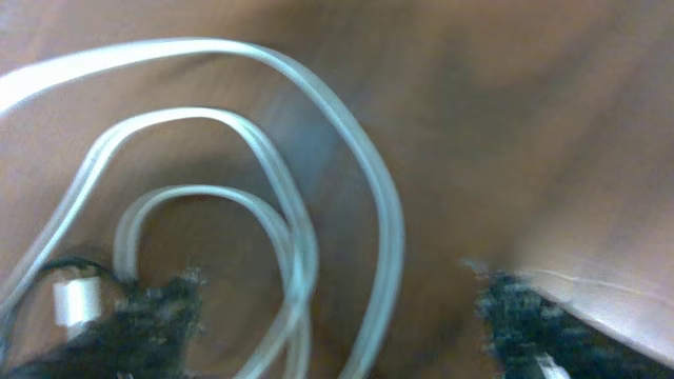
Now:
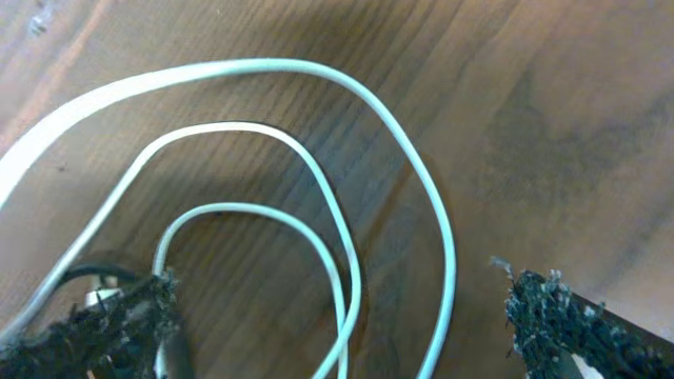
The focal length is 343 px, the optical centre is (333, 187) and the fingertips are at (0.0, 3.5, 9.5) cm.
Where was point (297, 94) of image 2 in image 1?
[246, 76]
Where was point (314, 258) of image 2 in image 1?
[264, 232]
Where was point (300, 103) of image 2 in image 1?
[249, 85]
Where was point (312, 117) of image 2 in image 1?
[262, 96]
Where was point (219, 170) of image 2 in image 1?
[179, 155]
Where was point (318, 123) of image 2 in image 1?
[267, 103]
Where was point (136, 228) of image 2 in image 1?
[105, 220]
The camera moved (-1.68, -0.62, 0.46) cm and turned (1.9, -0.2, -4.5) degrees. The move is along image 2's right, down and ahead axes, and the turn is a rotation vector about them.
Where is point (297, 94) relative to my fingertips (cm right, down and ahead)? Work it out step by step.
In image 1: (246, 76)
Lens distortion: small
Corrected for the turn = (246, 76) rotated by (-1.9, 0.2, 4.5) degrees = (257, 82)
Shift in x = 257 - 297 = -40 px
Pixels from centre = 257 - 333 = -76 px
Depth = (focal length × move right - pixels from centre × move ahead) / shift = (343 × (-1.68) - (-76) × 0.46) / (-40) = (-576.24 - (-34.96)) / (-40) = -541.28 / (-40) = 13.5 cm
Right of the camera = (x - centre x) × depth / focal length = (297 - 333) × 13.5 / 343 = -1.4 cm
Down from the camera = (y - centre y) × depth / focal length = (94 - 187) × 13.5 / 343 = -3.7 cm
Offset = (right, down, depth) - fingertips = (-1.4, -3.7, 13.5) - (0.0, 3.5, 9.5) = (-1.4, -7.2, 4.0) cm
Between the fingers? no
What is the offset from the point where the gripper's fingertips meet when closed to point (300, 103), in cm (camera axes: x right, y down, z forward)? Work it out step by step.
In image 1: (249, 85)
Lens distortion: small
Corrected for the turn = (249, 85) rotated by (-1.9, 0.2, 4.5) degrees = (259, 91)
Shift in x = 259 - 300 = -41 px
Pixels from centre = 259 - 333 = -74 px
Depth = (focal length × move right - pixels from centre × move ahead) / shift = (343 × (-1.68) - (-74) × 0.46) / (-41) = (-576.24 - (-34.04)) / (-41) = -542.2 / (-41) = 13.2 cm
Right of the camera = (x - centre x) × depth / focal length = (300 - 333) × 13.2 / 343 = -1.3 cm
Down from the camera = (y - centre y) × depth / focal length = (103 - 187) × 13.2 / 343 = -3.2 cm
Offset = (right, down, depth) - fingertips = (-1.3, -3.2, 13.2) - (0.0, 3.5, 9.5) = (-1.3, -6.7, 3.7) cm
Between the fingers? no
